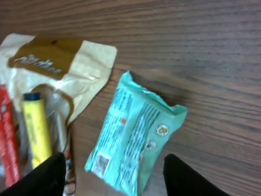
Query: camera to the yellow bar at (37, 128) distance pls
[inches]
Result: About 7.1 inches from the camera.
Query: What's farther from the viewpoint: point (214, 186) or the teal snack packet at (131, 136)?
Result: The more distant is the teal snack packet at (131, 136).
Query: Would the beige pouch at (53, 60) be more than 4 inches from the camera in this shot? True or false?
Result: true
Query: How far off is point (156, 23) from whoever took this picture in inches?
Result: Maybe 7.7 inches.
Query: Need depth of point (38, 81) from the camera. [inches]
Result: Looks like 7.3 inches.
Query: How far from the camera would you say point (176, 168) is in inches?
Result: 3.1 inches or so.
